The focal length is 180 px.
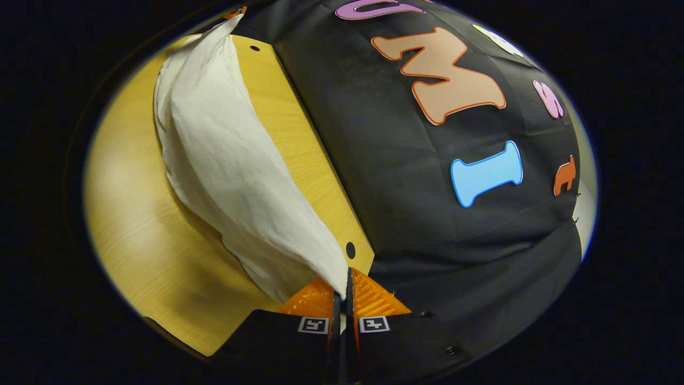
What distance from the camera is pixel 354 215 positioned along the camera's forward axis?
0.615 metres

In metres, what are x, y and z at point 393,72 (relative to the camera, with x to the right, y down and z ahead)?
(0.139, -0.389, 0.341)

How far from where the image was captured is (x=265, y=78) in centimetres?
37.1

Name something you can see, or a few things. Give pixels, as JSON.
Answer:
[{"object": "table", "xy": [139, 224]}]

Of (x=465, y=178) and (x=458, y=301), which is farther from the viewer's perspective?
(x=458, y=301)

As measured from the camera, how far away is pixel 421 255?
1.954 ft

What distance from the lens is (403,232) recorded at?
0.568m

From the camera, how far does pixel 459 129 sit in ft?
1.112

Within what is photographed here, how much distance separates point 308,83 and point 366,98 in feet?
0.765

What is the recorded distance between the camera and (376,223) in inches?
23.56

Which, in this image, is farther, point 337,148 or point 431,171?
point 337,148

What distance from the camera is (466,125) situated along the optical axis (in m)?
0.324

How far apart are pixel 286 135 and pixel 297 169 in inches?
4.51

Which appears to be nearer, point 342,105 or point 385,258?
point 342,105

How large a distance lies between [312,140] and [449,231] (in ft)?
1.870

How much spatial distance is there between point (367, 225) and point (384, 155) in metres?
0.297

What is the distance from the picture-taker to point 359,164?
519 millimetres

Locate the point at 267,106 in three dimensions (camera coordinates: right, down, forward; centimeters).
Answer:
(-19.9, -26.9, 36.1)
